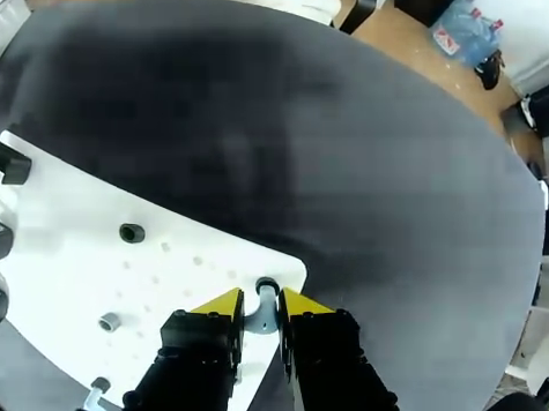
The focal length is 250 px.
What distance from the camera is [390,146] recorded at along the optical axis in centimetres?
15.7

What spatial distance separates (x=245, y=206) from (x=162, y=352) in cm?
9.2

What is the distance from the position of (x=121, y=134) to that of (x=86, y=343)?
14.8cm

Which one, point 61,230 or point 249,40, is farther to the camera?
point 249,40

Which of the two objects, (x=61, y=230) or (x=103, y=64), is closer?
(x=61, y=230)

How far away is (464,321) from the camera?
153 mm

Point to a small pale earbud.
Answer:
(261,313)

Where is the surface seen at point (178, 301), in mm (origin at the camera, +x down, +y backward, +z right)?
(55, -124, -54)

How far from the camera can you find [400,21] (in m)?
1.129

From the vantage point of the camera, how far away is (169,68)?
0.144 meters

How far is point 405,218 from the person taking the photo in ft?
0.501

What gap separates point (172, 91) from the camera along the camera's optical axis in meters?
0.142

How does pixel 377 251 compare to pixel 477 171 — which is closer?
pixel 377 251

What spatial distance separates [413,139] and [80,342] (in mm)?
287

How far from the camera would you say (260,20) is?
15.8cm

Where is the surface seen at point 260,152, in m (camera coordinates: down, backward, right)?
(-0.032, -0.145, -0.008)

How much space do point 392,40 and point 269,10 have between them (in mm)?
1415

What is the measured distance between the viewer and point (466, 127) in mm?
174
